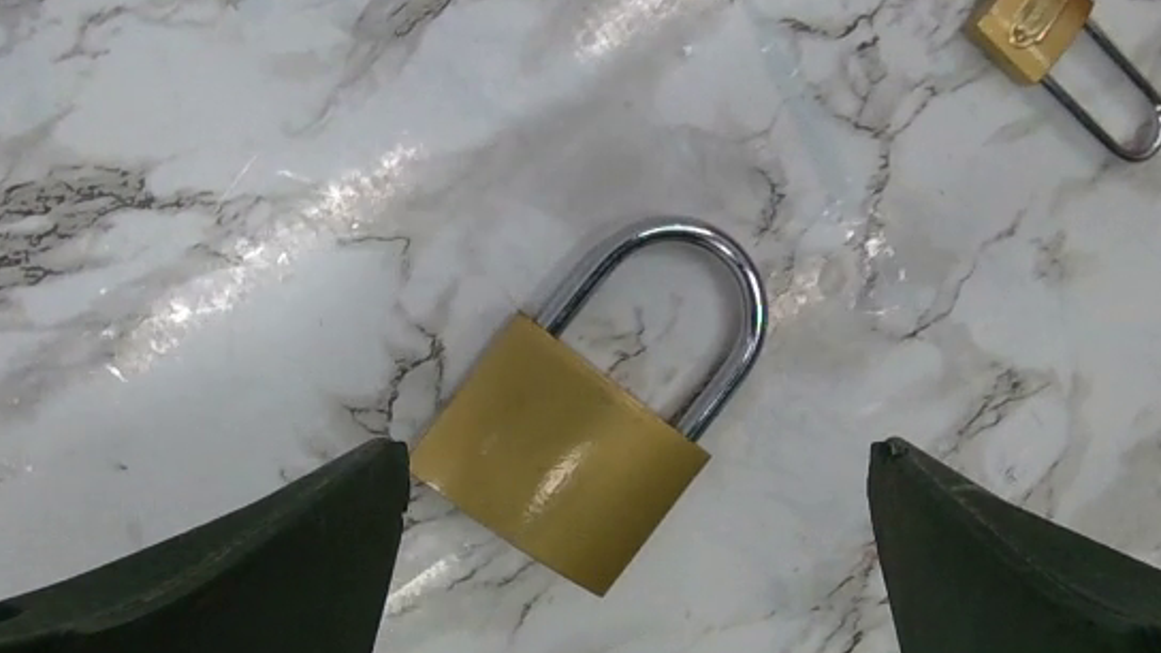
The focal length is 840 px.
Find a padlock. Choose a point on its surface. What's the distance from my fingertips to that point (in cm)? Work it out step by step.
Where the fingertips would meet: at (635, 455), depth ≈ 14.9 cm
Padlock: at (545, 451), depth ≈ 21.5 cm
Ahead = object depth − fingertip depth = 21.5 − 14.9 = 6.6 cm
Right of the fingertips ≈ -2.6 cm
Down from the fingertips ≈ 0.7 cm
Distance = √(ahead² + right² + down²) = √(6.6² + (-2.6)² + 0.7²) = 7.1 cm
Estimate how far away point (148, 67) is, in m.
0.198
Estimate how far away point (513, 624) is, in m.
0.242
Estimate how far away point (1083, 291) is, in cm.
26.5
